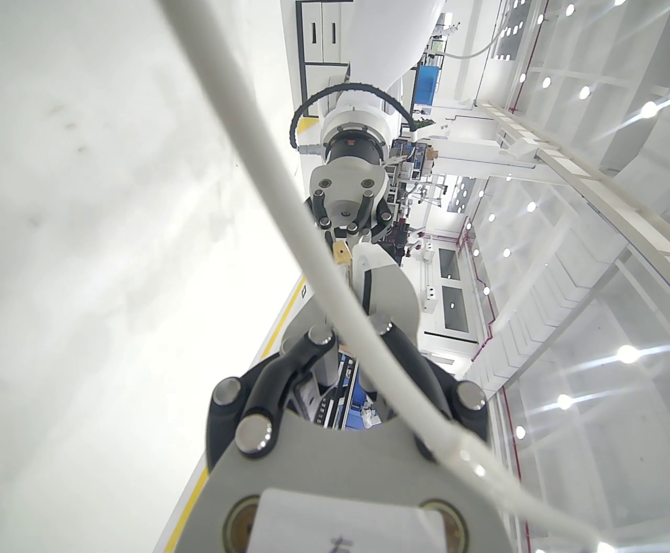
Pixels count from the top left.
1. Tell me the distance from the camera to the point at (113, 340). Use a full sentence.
The point at (113, 340) is at a depth of 0.228 meters.
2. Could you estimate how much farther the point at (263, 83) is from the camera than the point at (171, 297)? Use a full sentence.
Relative to the camera, the point at (263, 83) is deeper than the point at (171, 297) by 0.117 meters.
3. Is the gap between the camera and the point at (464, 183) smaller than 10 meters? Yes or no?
Yes
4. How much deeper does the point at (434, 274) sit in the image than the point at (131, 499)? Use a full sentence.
Compared with the point at (131, 499), the point at (434, 274) is farther from the lens by 6.254 meters.
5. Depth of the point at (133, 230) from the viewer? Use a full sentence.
Along the camera's viewing axis, the point at (133, 230) is 0.234 meters out.
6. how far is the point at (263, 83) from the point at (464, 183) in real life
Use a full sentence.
The point at (464, 183) and the point at (263, 83) sit about 6.864 meters from each other.
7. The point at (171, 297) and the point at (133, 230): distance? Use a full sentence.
The distance from the point at (171, 297) to the point at (133, 230) is 0.094 meters.
